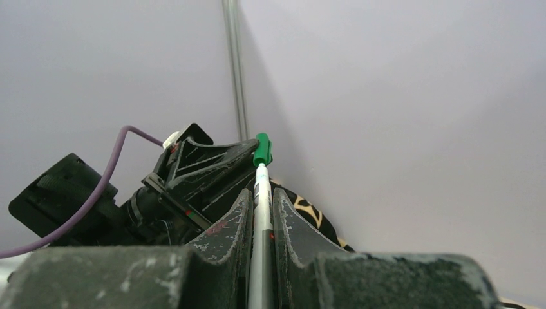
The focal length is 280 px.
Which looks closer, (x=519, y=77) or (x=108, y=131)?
(x=519, y=77)

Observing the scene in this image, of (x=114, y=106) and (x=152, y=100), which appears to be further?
(x=152, y=100)

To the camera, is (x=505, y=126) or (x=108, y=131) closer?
(x=505, y=126)

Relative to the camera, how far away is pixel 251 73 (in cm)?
96.1

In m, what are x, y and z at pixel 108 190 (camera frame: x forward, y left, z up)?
(0.282, 0.168, -0.034)

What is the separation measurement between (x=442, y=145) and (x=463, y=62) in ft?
0.614

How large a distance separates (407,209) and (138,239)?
0.668 m

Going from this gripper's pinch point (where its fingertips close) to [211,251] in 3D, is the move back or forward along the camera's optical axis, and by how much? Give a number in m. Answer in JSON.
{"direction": "back", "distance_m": 0.079}

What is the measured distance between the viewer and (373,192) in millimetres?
777

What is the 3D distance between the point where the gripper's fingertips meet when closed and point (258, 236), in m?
0.037

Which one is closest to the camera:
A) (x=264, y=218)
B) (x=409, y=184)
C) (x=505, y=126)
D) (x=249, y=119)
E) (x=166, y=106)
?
(x=264, y=218)

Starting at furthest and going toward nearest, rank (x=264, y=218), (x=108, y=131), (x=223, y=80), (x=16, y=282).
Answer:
(x=223, y=80) > (x=108, y=131) > (x=264, y=218) > (x=16, y=282)

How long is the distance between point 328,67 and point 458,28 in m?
0.311

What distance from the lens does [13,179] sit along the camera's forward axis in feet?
1.717

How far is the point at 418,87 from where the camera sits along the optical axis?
65.7 centimetres

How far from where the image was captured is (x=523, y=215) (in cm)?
58.6

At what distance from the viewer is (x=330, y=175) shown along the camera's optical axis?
0.851 m

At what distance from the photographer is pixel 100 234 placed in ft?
0.902

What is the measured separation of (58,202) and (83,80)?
462 mm

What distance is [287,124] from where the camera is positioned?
912 mm

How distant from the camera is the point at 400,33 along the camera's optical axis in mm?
657

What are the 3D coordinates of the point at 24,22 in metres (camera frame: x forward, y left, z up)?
(0.527, 0.476, 0.255)

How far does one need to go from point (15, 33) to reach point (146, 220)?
0.528 m

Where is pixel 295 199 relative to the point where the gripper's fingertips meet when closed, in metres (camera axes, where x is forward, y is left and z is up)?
(0.689, -0.070, -0.108)

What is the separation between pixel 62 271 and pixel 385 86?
2.500 feet

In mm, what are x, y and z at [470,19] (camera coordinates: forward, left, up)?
(571, -410, 284)

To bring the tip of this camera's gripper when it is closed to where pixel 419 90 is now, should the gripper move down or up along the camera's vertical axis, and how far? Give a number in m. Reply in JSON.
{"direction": "up", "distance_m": 0.178}
